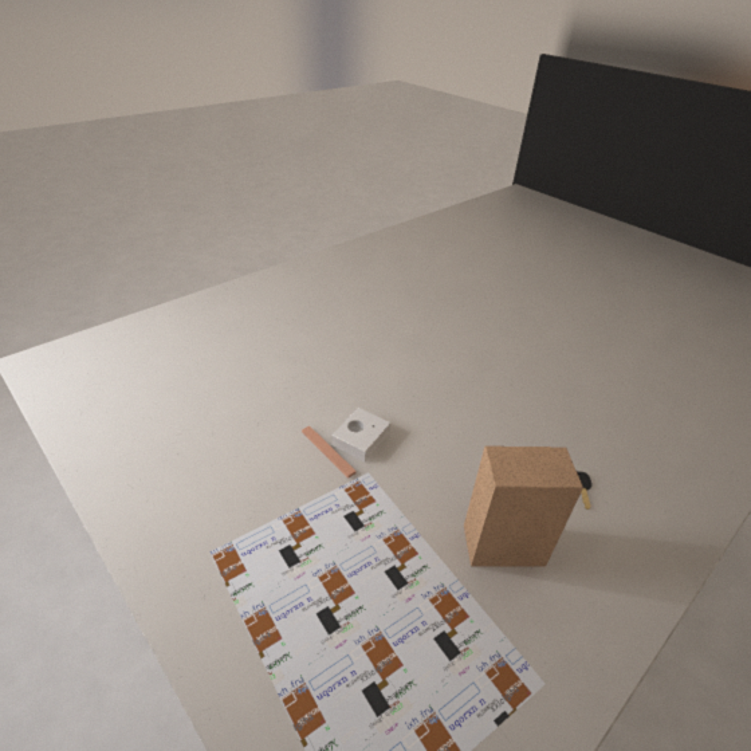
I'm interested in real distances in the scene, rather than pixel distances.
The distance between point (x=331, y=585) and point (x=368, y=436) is 20.2 cm.
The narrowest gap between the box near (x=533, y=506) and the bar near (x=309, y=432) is 14.9 cm.
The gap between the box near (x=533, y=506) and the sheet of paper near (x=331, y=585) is 2.2 cm.
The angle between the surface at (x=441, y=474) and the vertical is 90°.
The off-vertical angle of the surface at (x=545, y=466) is 90°.
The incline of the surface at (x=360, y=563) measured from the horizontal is 0°.
